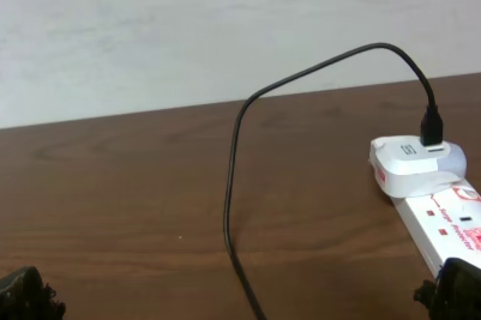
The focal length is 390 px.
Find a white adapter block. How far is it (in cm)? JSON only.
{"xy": [456, 227], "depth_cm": 29.6}
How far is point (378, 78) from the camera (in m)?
0.584
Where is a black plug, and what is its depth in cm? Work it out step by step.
Pixel: (432, 125)
Edge pixels: (431, 106), (431, 145)
Apparent size = 145 - 106 = 39 px
Physical size ≈ 3.4 cm
Depth = focal length · physical size / apparent size = 390 · 3.4 / 39 = 34.0 cm
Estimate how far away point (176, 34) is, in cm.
56.6
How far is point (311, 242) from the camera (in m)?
0.332
